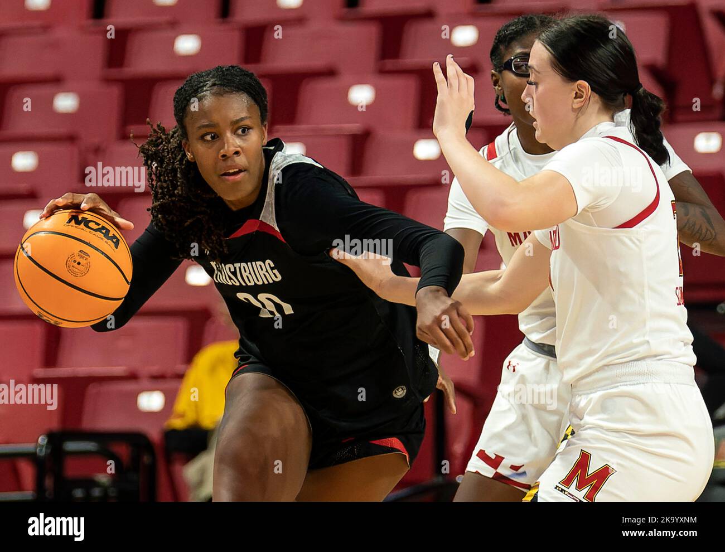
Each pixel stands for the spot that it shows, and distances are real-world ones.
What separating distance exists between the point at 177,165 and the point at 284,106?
3231mm

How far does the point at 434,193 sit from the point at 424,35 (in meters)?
1.66

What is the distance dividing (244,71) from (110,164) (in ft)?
10.3

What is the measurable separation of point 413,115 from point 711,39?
1.69 metres

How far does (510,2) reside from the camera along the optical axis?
230 inches

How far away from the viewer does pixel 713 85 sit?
5.41 meters

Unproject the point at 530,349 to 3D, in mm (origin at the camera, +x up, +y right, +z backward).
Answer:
(-211, 483, -2826)

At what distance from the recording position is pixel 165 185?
8.98 feet

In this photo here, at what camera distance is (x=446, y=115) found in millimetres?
2104

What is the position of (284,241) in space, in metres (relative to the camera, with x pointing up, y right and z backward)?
(0.09, -0.20, -2.52)

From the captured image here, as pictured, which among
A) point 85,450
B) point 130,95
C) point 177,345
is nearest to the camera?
point 85,450

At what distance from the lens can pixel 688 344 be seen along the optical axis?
2000 millimetres

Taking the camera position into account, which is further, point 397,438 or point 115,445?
point 115,445

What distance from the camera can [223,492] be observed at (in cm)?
228

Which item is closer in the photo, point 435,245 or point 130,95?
point 435,245

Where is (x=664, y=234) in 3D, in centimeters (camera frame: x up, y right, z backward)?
(8, 60, -194)

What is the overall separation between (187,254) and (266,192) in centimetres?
32

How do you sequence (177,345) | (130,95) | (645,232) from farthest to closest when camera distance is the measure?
1. (130,95)
2. (177,345)
3. (645,232)

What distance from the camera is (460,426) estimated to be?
416cm

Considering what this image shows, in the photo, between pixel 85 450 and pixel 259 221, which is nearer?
pixel 259 221

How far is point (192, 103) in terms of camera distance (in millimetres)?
2590

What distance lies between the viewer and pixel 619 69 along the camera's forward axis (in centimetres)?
208
